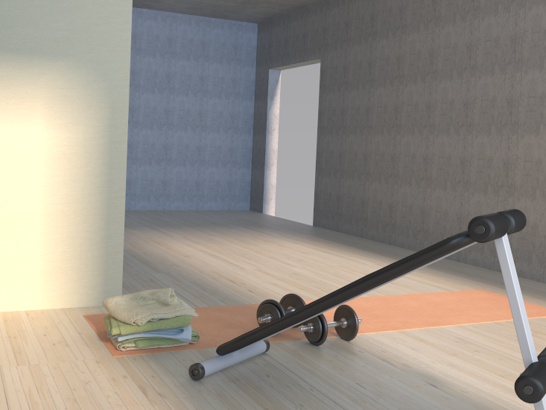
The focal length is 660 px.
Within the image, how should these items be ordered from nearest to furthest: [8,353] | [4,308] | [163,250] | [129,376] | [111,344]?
[129,376] < [8,353] < [111,344] < [4,308] < [163,250]

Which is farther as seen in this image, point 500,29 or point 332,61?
point 332,61

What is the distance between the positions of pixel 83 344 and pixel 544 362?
6.35 feet

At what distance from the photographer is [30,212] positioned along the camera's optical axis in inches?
138

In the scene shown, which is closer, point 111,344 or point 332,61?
point 111,344

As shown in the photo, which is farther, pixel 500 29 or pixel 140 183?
pixel 140 183

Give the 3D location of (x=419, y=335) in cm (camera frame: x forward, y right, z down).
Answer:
(346, 75, 67)

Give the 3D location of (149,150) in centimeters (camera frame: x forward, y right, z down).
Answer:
(911, -172, -76)

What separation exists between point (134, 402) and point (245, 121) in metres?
7.59

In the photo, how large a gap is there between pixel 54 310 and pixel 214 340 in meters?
0.99

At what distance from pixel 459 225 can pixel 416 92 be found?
1394mm

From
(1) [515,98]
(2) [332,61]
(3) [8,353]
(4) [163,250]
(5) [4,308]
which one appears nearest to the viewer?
(3) [8,353]

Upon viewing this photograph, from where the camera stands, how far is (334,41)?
305 inches

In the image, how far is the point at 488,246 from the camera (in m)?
5.60

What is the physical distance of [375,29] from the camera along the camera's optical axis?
7024 mm

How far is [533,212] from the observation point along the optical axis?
5178 millimetres

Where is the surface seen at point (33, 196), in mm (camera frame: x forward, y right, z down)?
(3498, -1280, -46)

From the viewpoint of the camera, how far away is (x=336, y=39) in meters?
7.71

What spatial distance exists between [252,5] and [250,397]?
680 centimetres

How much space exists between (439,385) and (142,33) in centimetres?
733

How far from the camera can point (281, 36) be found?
8974 mm

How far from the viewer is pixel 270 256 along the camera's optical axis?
570 cm

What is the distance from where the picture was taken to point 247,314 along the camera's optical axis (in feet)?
12.1
